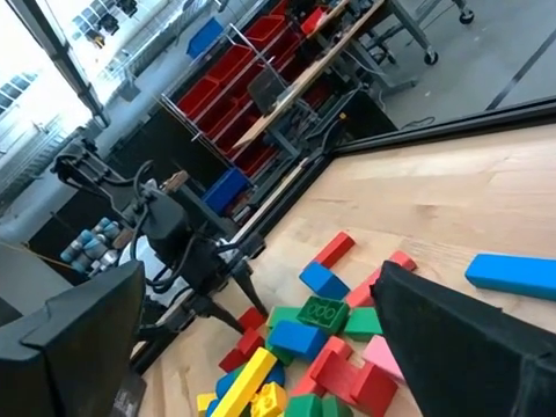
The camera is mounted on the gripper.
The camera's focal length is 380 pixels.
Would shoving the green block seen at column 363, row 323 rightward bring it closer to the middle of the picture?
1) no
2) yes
1
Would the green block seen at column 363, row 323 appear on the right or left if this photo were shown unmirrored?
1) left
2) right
2
